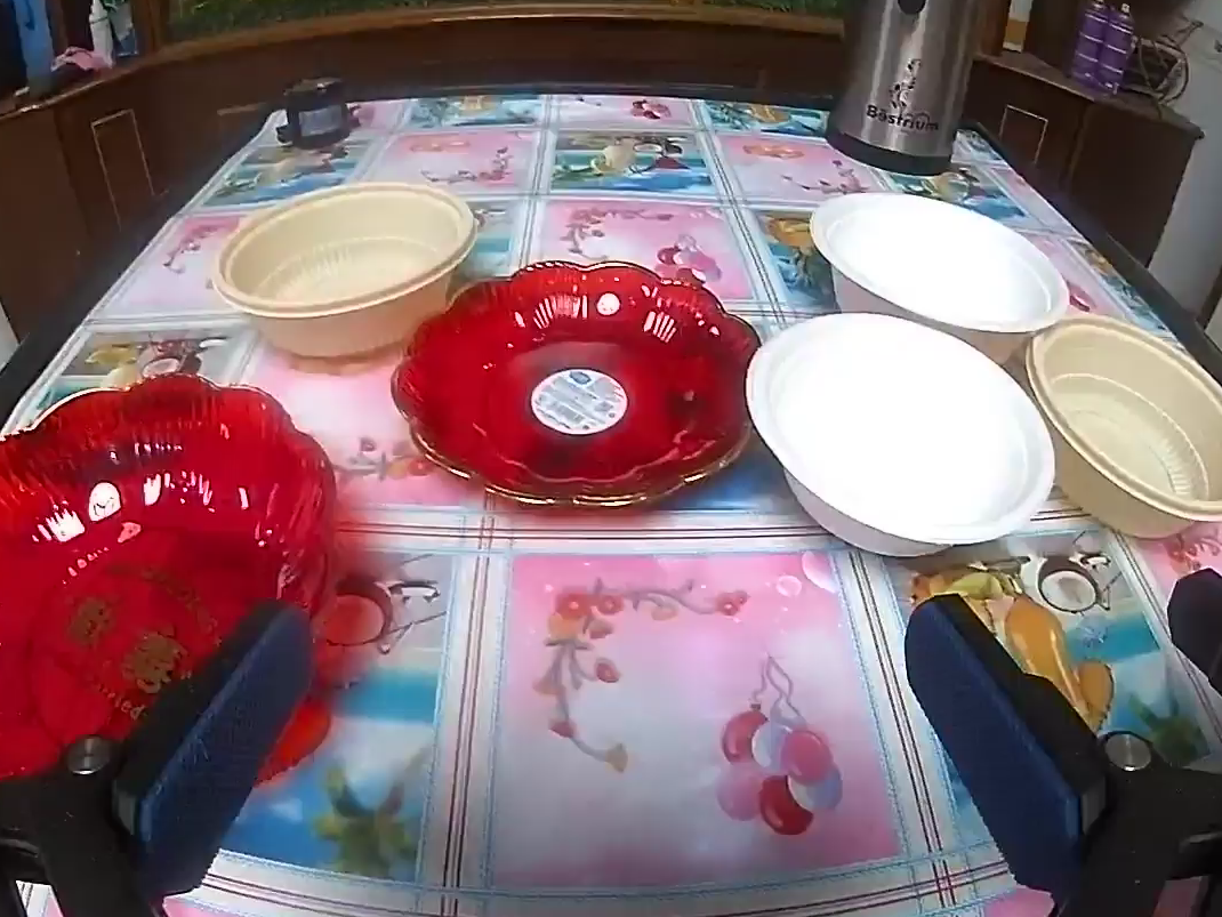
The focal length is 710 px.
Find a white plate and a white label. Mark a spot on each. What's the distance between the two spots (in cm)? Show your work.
White plate: pixel (892, 423), depth ≈ 31.8 cm
White label: pixel (575, 402), depth ≈ 32.4 cm
Gap across the image ≈ 15.2 cm
Depth gap = 32.4 - 31.8 = 0.6 cm
Distance = √(gap across the image² + depth gap²) = √(15.2² + 0.6²) = 15.2 cm
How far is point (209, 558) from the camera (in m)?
0.24
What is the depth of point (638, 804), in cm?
18.8
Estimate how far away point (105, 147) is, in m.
1.17
